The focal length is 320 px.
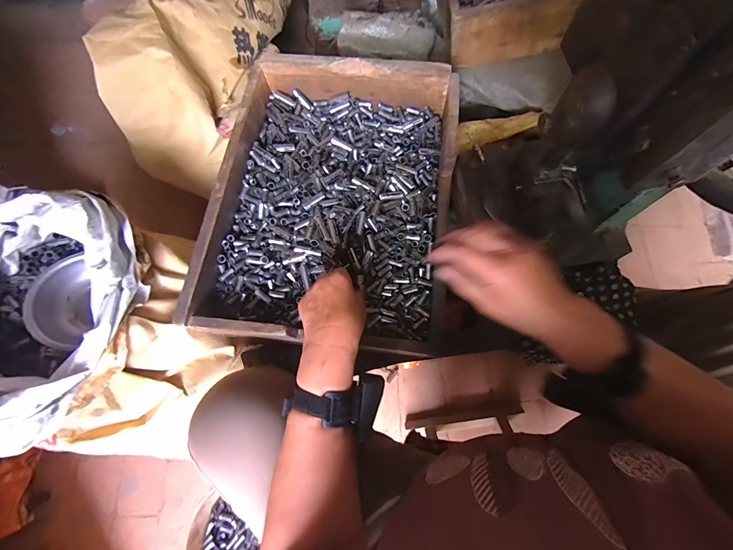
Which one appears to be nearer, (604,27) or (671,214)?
(604,27)

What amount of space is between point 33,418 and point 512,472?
569mm

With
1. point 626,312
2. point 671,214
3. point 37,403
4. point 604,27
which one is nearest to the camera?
point 604,27

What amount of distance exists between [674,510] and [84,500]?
111.1cm

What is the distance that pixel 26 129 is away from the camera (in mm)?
1022

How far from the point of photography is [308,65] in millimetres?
509

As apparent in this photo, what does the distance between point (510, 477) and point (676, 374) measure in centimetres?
18.1

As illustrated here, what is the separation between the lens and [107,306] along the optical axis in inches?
17.72

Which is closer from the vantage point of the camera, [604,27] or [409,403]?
[604,27]

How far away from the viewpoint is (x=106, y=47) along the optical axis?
1.977 feet

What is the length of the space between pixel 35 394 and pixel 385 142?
24.16 inches

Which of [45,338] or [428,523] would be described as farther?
[45,338]

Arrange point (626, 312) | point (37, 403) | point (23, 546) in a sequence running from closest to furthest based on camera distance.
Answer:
1. point (37, 403)
2. point (626, 312)
3. point (23, 546)

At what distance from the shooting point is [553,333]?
30.4 centimetres

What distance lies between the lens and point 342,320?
36.0 centimetres

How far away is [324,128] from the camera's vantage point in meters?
0.575

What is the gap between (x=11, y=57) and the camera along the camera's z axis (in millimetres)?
1071

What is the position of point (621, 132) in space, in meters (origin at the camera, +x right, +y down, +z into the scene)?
(0.237, -0.132, 0.301)

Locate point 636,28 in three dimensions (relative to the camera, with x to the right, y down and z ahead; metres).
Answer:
(0.218, -0.199, 0.262)

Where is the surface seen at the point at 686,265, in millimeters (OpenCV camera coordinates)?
(890, -27, 903)

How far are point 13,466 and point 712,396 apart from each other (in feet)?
4.123

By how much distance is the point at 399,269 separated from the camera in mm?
512

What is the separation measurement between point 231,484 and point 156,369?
0.230 meters
